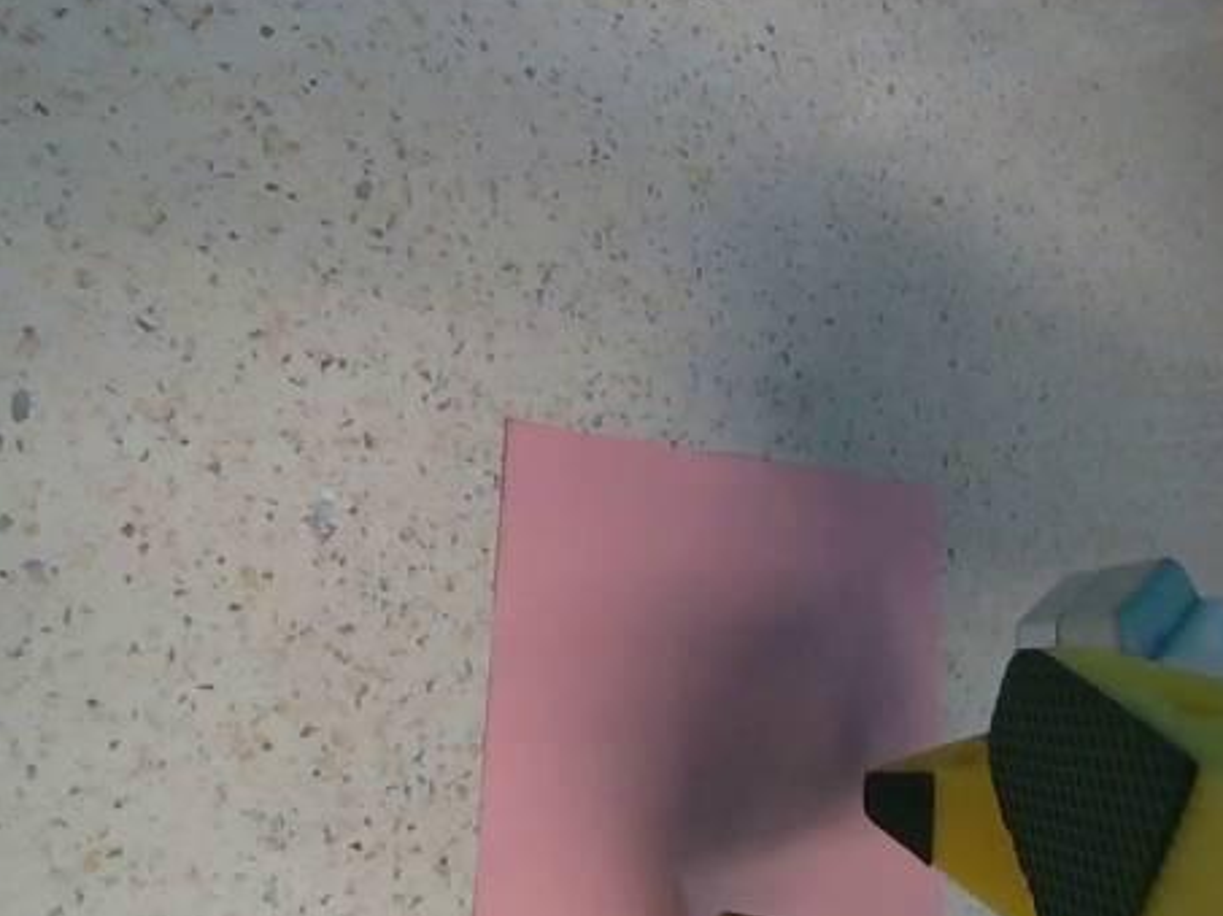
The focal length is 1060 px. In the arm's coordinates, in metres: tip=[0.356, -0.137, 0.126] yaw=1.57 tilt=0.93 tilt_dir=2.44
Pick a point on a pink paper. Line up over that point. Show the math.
Pink paper: at (716, 622)
Going straight down, the gripper lands at: (54, 603)
Offset right in the picture ~ 0.178 m
Offset up in the picture ~ -0.014 m
Picture right, in the arm's axes = (cos(yaw), sin(yaw)) = (cos(1.57), sin(1.57)) = (0.001, 1.000)
Picture up, in the arm's axes = (-sin(yaw), cos(yaw)) = (-1.000, 0.001)
Move = offset right * picture right + offset up * picture up = 0.178 * (0.001, 1.000) + (-0.014) * (-1.000, 0.001) = (0.014, 0.178) m
Goal = tip + move = (0.356, -0.137) + (0.014, 0.178) = (0.370, 0.041) m
Length of the move = sqrt(0.014**2 + 0.178**2) = 0.179 m
Already lined up (within 0.02 m)? 0.179 >= 0.02, so no
